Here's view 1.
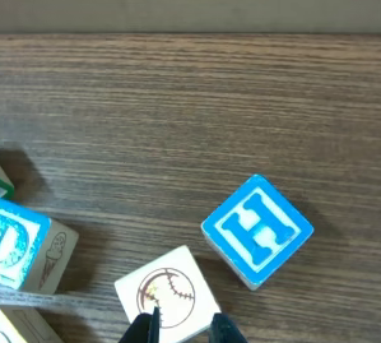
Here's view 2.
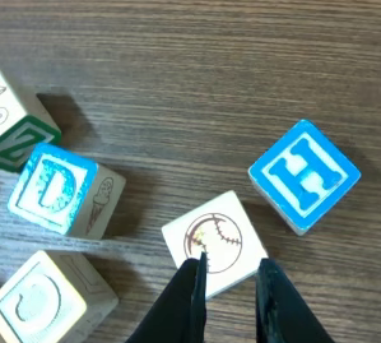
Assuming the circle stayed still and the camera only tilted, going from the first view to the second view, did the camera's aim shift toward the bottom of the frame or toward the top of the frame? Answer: toward the bottom of the frame
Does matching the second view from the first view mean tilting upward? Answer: no
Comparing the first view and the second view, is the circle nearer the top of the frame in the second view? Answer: yes
